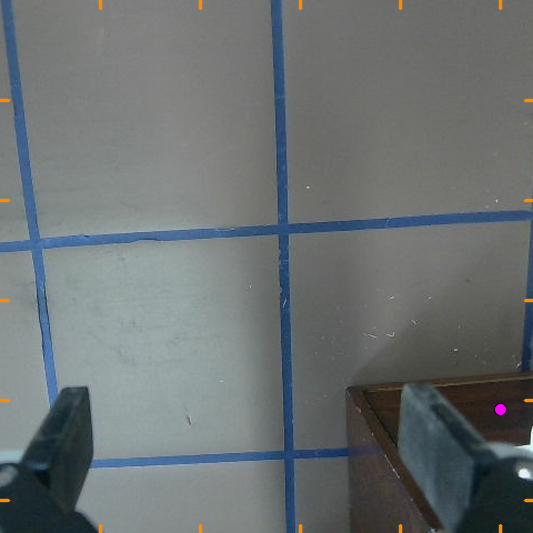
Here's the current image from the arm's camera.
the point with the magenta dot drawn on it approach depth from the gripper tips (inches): 11.0
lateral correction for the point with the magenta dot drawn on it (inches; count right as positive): 9.5
